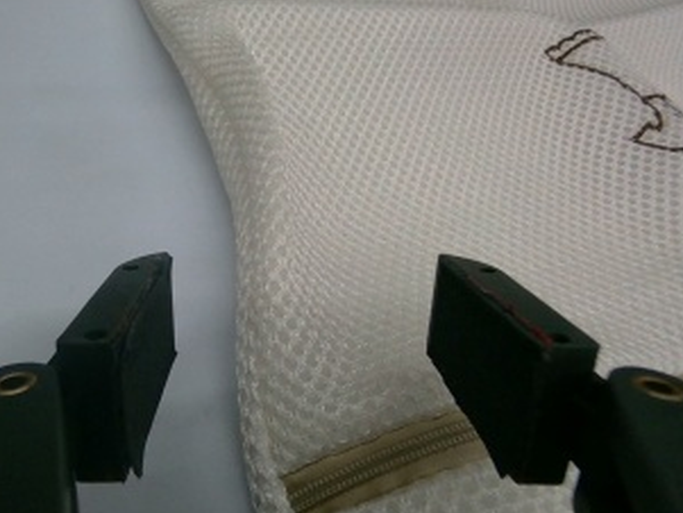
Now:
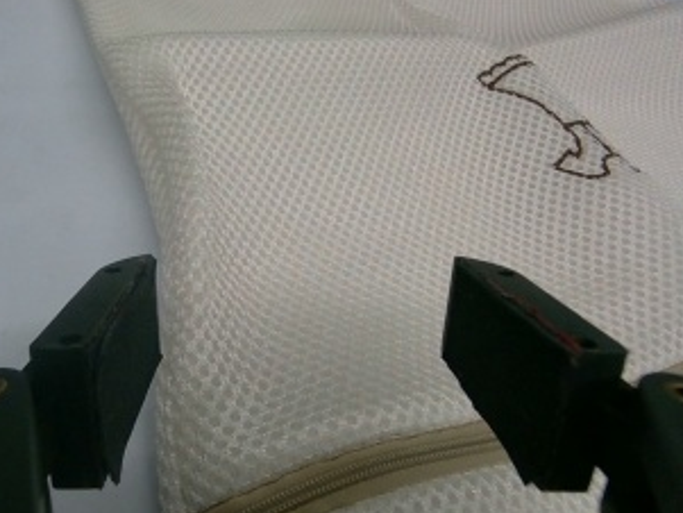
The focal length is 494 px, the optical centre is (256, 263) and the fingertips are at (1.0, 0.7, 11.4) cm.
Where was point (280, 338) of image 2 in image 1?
[358, 313]
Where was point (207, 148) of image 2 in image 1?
[278, 111]
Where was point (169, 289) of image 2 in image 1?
[245, 265]
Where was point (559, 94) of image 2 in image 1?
[634, 68]
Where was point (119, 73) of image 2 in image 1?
[183, 37]
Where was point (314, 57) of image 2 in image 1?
[380, 26]
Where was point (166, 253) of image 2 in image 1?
[242, 227]
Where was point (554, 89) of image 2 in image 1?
[629, 63]
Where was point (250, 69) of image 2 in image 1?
[316, 35]
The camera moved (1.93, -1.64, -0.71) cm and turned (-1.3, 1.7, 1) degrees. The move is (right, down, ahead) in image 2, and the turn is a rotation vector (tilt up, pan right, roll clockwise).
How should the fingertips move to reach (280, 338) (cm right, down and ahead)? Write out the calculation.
Match in image 1: (358, 313)
Lens distortion: small
Corrected for the turn = (358, 313) rotated by (1.3, -1.7, -1) degrees = (343, 300)
Shift in x = 343 − 280 = 63 px
Pixels from centre = 343 − 256 = 87 px
Depth = (focal length × move right − pixels from centre × move ahead) / shift = (494 × 1.93 − 87 × (-0.71)) / 63 = (953.42 − (-61.77)) / 63 = 1015.19 / 63 = 16.1 cm
Right of the camera = (x − centre x) × depth / focal length = (280 − 256) × 16.1 / 494 = 0.8 cm
Down from the camera = (y − centre y) × depth / focal length = (338 − 263) × 16.1 / 494 = 2.4 cm
Offset = (right, down, depth) − fingertips = (0.8, 2.4, 16.1) − (1.0, 0.7, 11.4) = (-0.2, 1.7, 4.7) cm
Between the fingers? no
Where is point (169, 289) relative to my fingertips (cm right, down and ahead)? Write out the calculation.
Match in image 1: (245, 265)
Lens distortion: small
Corrected for the turn = (245, 265) rotated by (1.3, -1.7, -1) degrees = (230, 254)
Shift in x = 230 − 169 = 61 px
Pixels from centre = 230 − 256 = -26 px
Depth = (focal length × move right − pixels from centre × move ahead) / shift = (494 × 1.93 − (-26) × (-0.71)) / 61 = (953.42 − 18.46) / 61 = 934.96 / 61 = 15.3 cm
Right of the camera = (x − centre x) × depth / focal length = (169 − 256) × 15.3 / 494 = -2.7 cm
Down from the camera = (y − centre y) × depth / focal length = (289 − 263) × 15.3 / 494 = 0.8 cm
Offset = (right, down, depth) − fingertips = (-2.7, 0.8, 15.3) − (1.0, 0.7, 11.4) = (-3.7, 0.1, 3.9) cm
Between the fingers? no
